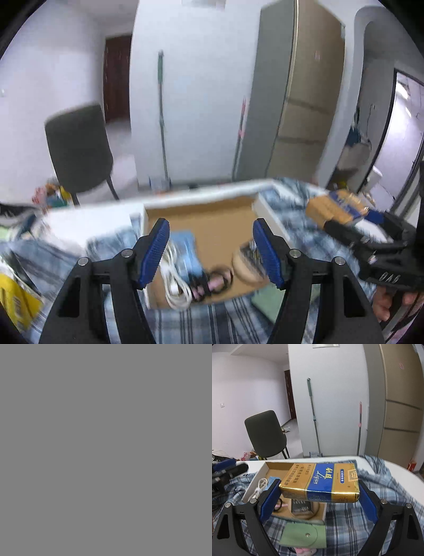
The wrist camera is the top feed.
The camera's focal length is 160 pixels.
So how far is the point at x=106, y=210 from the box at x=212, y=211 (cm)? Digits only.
24.0

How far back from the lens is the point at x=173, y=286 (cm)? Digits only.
17.4

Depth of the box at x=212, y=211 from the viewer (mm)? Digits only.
330

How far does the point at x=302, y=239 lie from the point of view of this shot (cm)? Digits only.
30.1

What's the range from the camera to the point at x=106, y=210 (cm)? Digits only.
31.0

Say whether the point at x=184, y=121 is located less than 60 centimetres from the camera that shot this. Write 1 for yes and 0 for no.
0

